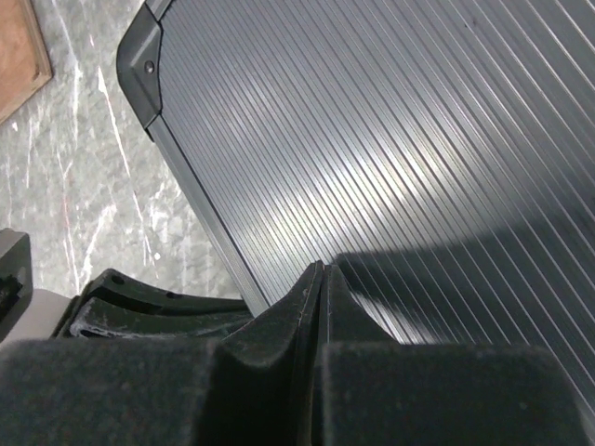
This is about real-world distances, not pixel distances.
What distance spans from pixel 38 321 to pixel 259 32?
174mm

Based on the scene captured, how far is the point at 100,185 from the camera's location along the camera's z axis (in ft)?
1.343

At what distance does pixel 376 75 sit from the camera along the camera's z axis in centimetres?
13.0

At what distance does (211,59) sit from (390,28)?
0.076m

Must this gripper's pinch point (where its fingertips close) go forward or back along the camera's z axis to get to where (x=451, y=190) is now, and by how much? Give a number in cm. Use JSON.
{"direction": "back", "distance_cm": 2.8}

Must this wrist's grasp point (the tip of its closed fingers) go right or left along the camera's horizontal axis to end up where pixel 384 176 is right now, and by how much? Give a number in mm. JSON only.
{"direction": "right", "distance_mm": 19}

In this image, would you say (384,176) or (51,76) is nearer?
(384,176)

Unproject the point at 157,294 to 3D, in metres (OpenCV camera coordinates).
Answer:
(-0.083, 0.043, 0.251)

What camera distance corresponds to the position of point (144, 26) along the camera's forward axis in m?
0.183

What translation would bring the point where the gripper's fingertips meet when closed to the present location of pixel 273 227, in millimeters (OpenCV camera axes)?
(-19, -16, 17)

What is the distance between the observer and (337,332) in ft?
0.271

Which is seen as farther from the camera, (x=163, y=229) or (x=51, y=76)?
(x=51, y=76)

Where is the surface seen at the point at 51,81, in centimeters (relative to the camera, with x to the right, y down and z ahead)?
(-24.4, -14.2, 42.7)

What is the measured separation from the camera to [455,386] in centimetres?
3.0

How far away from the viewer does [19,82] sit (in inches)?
17.11

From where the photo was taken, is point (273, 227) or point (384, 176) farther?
point (273, 227)

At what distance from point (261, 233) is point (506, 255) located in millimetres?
95

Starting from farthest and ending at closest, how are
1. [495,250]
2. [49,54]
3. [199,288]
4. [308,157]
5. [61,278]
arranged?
[61,278] > [49,54] > [199,288] > [308,157] > [495,250]

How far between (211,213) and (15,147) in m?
0.428

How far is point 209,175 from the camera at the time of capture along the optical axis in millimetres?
181

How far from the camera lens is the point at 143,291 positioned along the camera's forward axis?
0.248m

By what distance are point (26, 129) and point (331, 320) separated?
0.504m

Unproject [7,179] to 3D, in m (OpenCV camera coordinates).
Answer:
(-0.348, -0.052, 0.521)

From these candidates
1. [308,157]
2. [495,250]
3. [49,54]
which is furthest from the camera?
[49,54]

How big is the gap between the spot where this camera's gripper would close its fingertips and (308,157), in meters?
0.043

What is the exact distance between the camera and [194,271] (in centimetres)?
35.4

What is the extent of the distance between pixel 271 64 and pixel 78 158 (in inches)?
13.45
